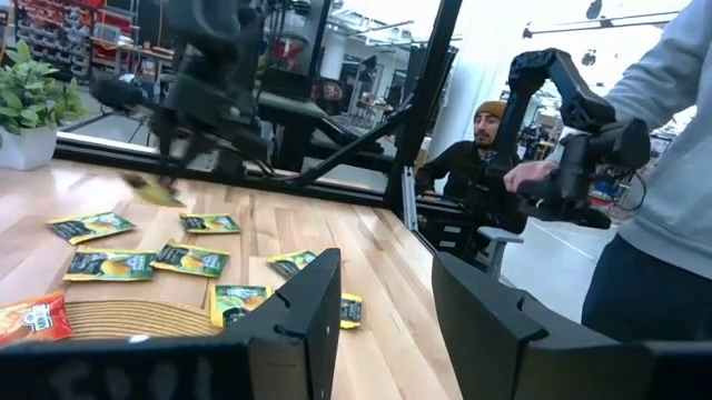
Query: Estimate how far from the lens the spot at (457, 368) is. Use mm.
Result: Approximately 87 millimeters.
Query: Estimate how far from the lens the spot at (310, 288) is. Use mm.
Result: Approximately 78 millimeters.
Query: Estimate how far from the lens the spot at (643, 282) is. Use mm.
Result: Approximately 505 millimeters.
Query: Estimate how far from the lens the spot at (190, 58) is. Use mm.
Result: Approximately 367 millimeters.
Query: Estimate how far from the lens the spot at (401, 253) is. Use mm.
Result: Approximately 631 millimeters.
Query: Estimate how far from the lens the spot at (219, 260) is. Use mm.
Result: Approximately 458 millimeters.
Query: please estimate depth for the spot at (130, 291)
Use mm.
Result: Somewhere near 368 millimeters.
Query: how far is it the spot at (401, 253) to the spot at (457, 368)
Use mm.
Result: About 548 millimeters.
